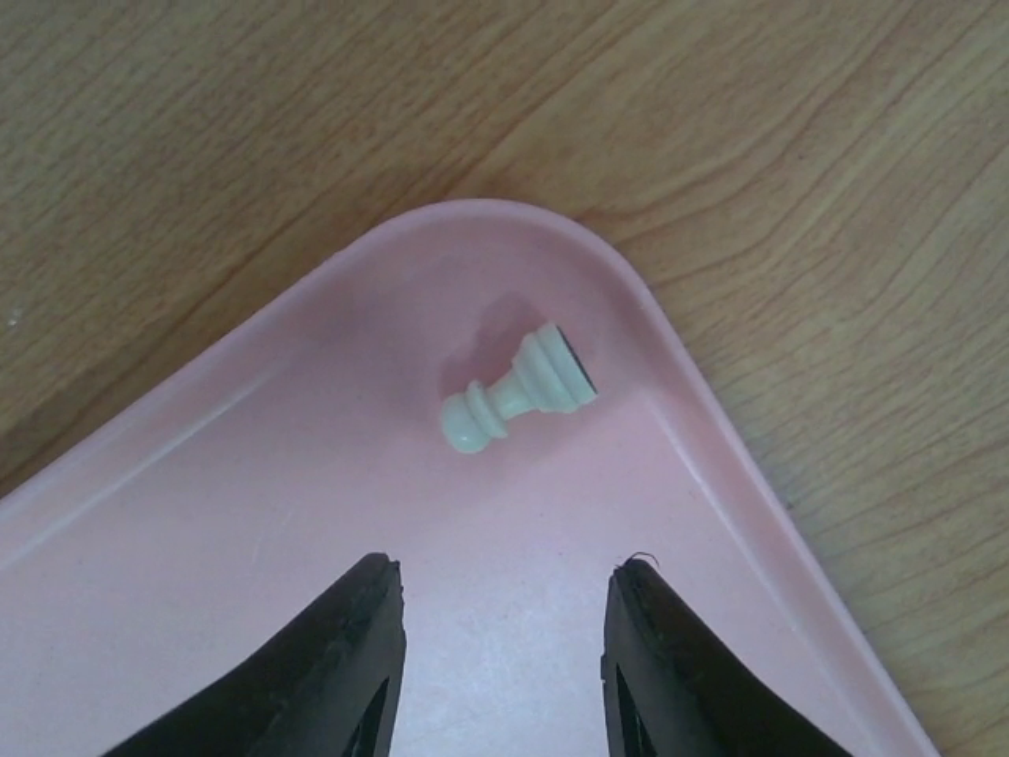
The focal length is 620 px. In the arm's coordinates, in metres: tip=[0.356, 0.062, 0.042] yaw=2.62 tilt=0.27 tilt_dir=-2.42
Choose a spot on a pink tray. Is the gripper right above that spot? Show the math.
Pink tray: at (292, 456)
Where the gripper would land: (500, 519)
Gap right in the picture ≈ -0.040 m
Gap up in the picture ≈ 0.014 m
Picture right, in the arm's axes = (cos(yaw), sin(yaw)) = (cos(2.62), sin(2.62)) = (-0.867, 0.498)
Picture up, in the arm's axes = (-sin(yaw), cos(yaw)) = (-0.498, -0.867)
Move = gap right × picture right + gap up × picture up = -0.040 × (-0.867, 0.498) + 0.014 × (-0.498, -0.867) = (0.028, -0.032) m
New position = tip + move = (0.356, 0.062) + (0.028, -0.032) = (0.384, 0.030) m
Length of the move = √(0.028² + (-0.032)²) = 0.043 m
Lined up (within 0.02 m)? 0.043 ≥ 0.02, so no
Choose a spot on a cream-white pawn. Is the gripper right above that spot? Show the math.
Cream-white pawn: at (547, 379)
Where the gripper would land: (500, 519)
Gap right in the picture ≈ 0.007 m
Gap up in the picture ≈ 0.030 m
Picture right, in the arm's axes = (cos(yaw), sin(yaw)) = (cos(2.62), sin(2.62)) = (-0.867, 0.498)
Picture up, in the arm's axes = (-sin(yaw), cos(yaw)) = (-0.498, -0.867)
Move = gap right × picture right + gap up × picture up = 0.007 × (-0.867, 0.498) + 0.030 × (-0.498, -0.867) = (-0.021, -0.023) m
New position = tip + move = (0.356, 0.062) + (-0.021, -0.023) = (0.335, 0.039) m
Length of the move = √((-0.021)² + (-0.023)²) = 0.031 m
Lined up (within 0.02 m)? 0.031 ≥ 0.02, so no
